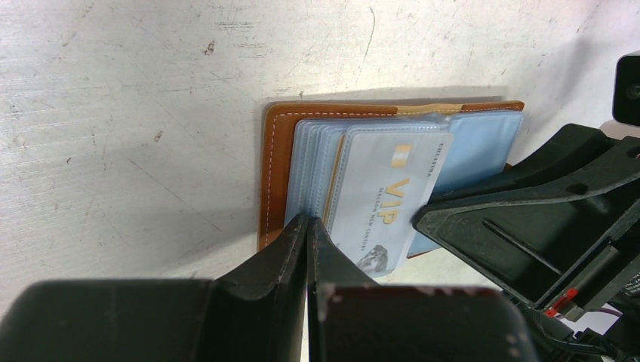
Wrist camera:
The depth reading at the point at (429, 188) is 167 mm.
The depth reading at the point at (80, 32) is 87 mm.
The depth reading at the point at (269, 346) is 58 mm.
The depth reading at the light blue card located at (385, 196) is 156 mm.
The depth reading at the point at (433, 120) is 155 mm.
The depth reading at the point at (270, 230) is 152 mm.
